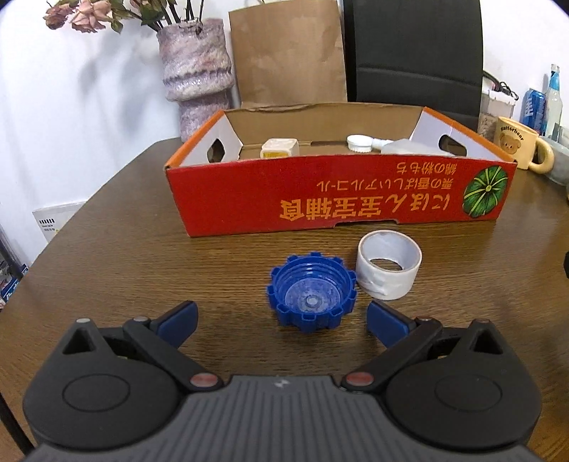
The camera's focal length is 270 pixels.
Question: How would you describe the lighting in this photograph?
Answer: Bright and clear

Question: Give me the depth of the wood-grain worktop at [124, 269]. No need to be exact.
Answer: 0.21 m

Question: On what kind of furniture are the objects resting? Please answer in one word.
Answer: Table

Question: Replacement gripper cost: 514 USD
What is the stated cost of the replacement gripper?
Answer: 514 USD

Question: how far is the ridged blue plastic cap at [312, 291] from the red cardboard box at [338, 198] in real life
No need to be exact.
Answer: 0.09 m

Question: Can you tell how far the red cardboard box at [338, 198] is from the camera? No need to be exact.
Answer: 0.21 m

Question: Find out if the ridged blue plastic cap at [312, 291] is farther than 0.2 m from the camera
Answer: nope

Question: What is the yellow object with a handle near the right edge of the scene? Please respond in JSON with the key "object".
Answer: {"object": "mug"}

